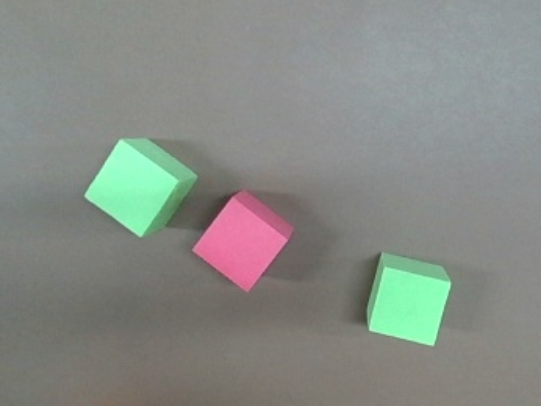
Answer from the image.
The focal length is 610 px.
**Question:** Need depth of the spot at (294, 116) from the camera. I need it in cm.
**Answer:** 55.8 cm

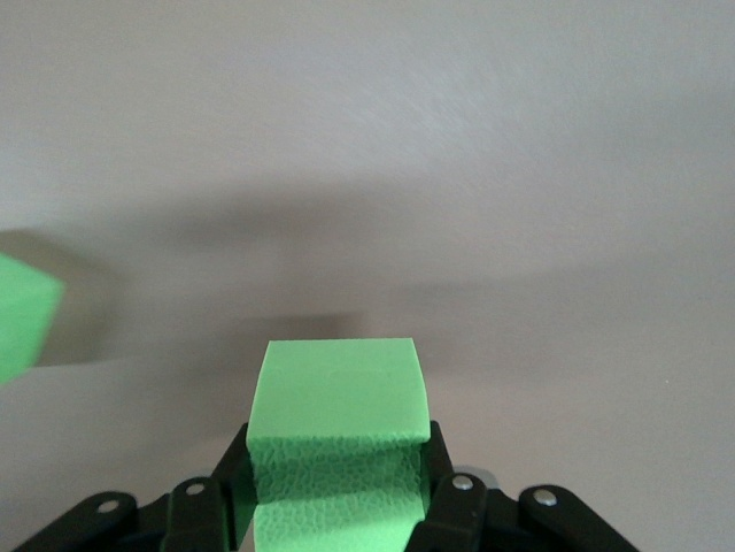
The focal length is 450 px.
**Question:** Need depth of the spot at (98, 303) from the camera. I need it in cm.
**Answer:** 25.8 cm

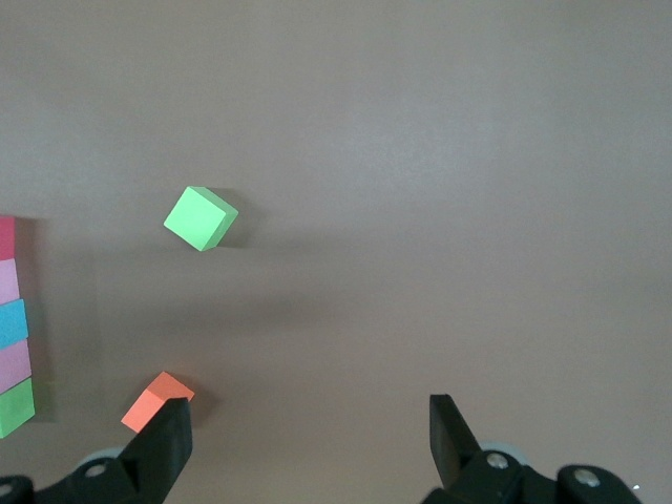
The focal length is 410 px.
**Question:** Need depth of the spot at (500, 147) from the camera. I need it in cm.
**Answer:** 55.3 cm

